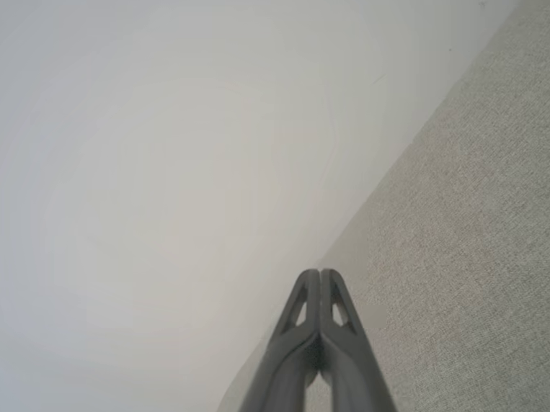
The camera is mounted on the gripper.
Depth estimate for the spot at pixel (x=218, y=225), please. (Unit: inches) About 25.4 inches
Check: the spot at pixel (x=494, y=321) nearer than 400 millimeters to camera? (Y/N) Y
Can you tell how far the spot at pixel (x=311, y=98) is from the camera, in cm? About 53.8 centimeters
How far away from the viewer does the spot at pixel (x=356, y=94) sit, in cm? About 53.9 centimeters
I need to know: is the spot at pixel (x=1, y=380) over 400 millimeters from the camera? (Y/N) Y
